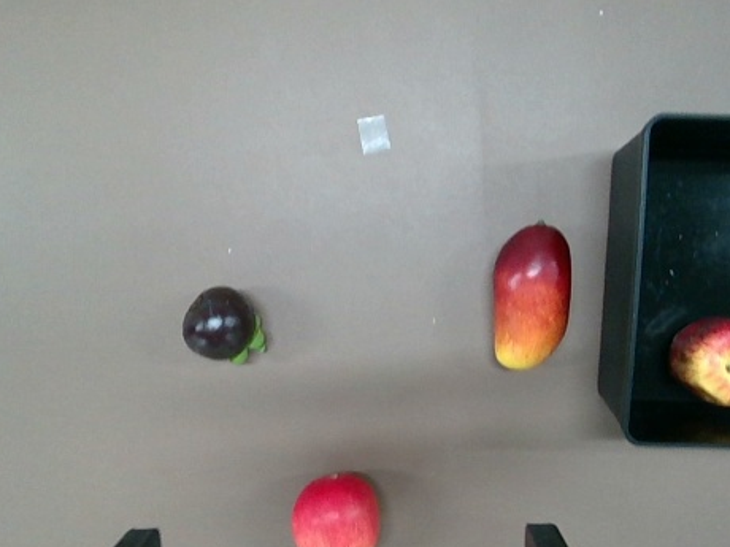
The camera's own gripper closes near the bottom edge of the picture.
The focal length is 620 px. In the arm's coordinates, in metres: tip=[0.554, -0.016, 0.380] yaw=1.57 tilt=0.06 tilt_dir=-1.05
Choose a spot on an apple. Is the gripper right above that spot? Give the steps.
Apple: at (724, 360)
Spot straight below the gripper: (398, 326)
Gap right in the image: about 0.252 m
Gap up in the image: about -0.019 m
Image right, in the arm's axes = (cos(yaw), sin(yaw)) = (cos(1.57), sin(1.57)) = (0.001, 1.000)
Image up, in the arm's axes = (-sin(yaw), cos(yaw)) = (-1.000, 0.001)
Move = gap right * image right + gap up * image up = 0.252 * (0.001, 1.000) + (-0.019) * (-1.000, 0.001) = (0.019, 0.252) m
New position = tip + move = (0.554, -0.016) + (0.019, 0.252) = (0.573, 0.236) m
Length of the move = sqrt(0.019^2 + 0.252^2) = 0.253 m
Lined up (within 0.02 m)? 0.253 >= 0.02, so no
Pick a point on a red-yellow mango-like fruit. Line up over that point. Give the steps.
Red-yellow mango-like fruit: at (534, 260)
Spot straight below the gripper: (398, 326)
Gap right in the image: about 0.109 m
Gap up in the image: about 0.059 m
Image right, in the arm's axes = (cos(yaw), sin(yaw)) = (cos(1.57), sin(1.57)) = (0.001, 1.000)
Image up, in the arm's axes = (-sin(yaw), cos(yaw)) = (-1.000, 0.001)
Move = gap right * image right + gap up * image up = 0.109 * (0.001, 1.000) + 0.059 * (-1.000, 0.001) = (-0.059, 0.109) m
New position = tip + move = (0.554, -0.016) + (-0.059, 0.109) = (0.495, 0.093) m
Length of the move = sqrt((-0.059)^2 + 0.109^2) = 0.124 m
Lined up before the move (within 0.02 m)? 0.124 >= 0.02, so no
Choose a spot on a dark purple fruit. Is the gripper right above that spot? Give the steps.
Dark purple fruit: at (219, 321)
Spot straight below the gripper: (398, 326)
Gap right in the image: about -0.143 m
Gap up in the image: about 0.014 m
Image right, in the arm's axes = (cos(yaw), sin(yaw)) = (cos(1.57), sin(1.57)) = (0.001, 1.000)
Image up, in the arm's axes = (-sin(yaw), cos(yaw)) = (-1.000, 0.001)
Move = gap right * image right + gap up * image up = -0.143 * (0.001, 1.000) + 0.014 * (-1.000, 0.001) = (-0.014, -0.143) m
New position = tip + move = (0.554, -0.016) + (-0.014, -0.143) = (0.540, -0.159) m
Length of the move = sqrt((-0.014)^2 + (-0.143)^2) = 0.144 m
Lined up (within 0.02 m)? 0.144 >= 0.02, so no
